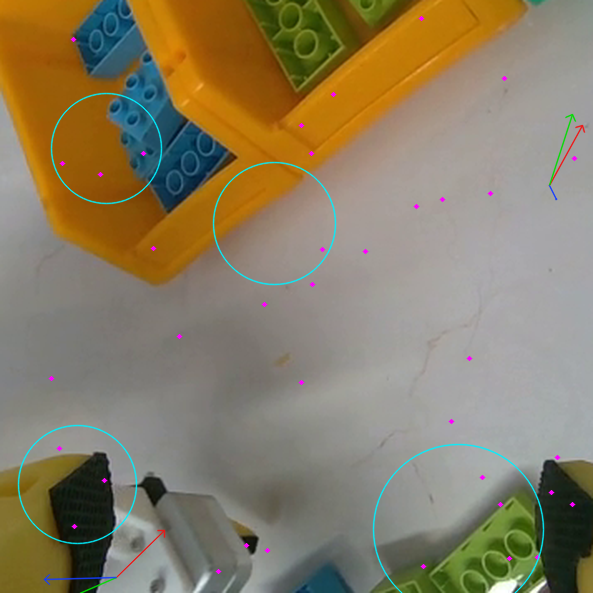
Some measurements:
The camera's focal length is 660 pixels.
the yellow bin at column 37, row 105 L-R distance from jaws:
left 6.2 inches
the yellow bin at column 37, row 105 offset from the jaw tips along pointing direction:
11.2 inches
